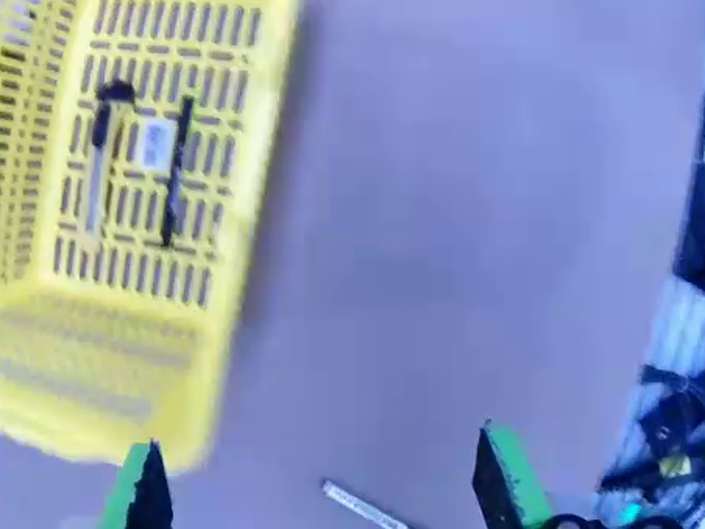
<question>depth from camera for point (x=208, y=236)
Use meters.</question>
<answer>It's about 0.437 m away.</answer>
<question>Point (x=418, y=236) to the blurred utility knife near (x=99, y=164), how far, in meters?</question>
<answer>Best guess: 0.267 m.</answer>
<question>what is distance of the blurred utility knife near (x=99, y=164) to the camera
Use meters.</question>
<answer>Maybe 0.428 m.</answer>
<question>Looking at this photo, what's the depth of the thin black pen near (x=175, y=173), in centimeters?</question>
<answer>Approximately 42.6 cm.</answer>
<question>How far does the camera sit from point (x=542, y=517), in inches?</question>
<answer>Looks like 4.0 in.</answer>
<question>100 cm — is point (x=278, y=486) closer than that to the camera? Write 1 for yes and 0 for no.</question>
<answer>1</answer>
